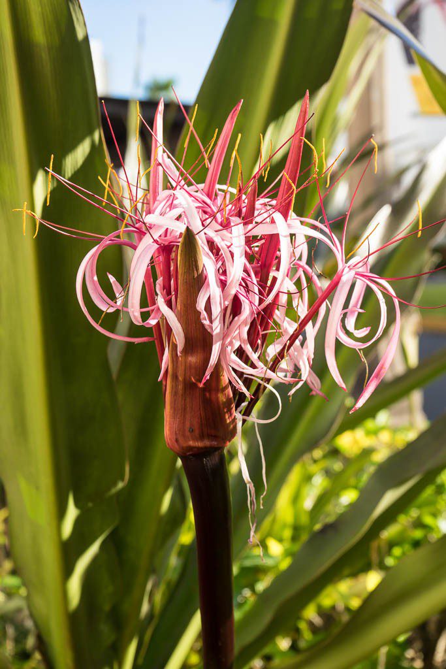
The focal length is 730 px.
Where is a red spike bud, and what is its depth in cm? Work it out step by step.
Pixel: (286, 188)
Edges: (264, 284), (307, 90)
Span in the image = √((307 - 264)² + (284 - 90)²) = 199 px
True span ≈ 10.0 cm
Distance from the camera = focal length × true span / span in the image = 730 × 10.0 / 199 = 36.7 cm
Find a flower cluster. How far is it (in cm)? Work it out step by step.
Pixel: (229, 283)
Edges: (106, 113), (353, 407)
Span in the image = √((353 - 106)² + (407 - 113)²) = 384 px
True span ≈ 19.8 cm
Distance from the camera = focal length × true span / span in the image = 730 × 19.8 / 384 = 37.6 cm
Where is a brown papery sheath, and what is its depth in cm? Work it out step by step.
Pixel: (189, 370)
Edges: (187, 229), (198, 452)
Span in the image = √((198 - 187)² + (452 - 229)²) = 223 px
True span ≈ 10.8 cm
Distance from the camera = focal length × true span / span in the image = 730 × 10.8 / 223 = 35.4 cm
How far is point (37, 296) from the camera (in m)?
0.498
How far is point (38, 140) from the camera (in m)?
0.486
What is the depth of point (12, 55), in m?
0.458
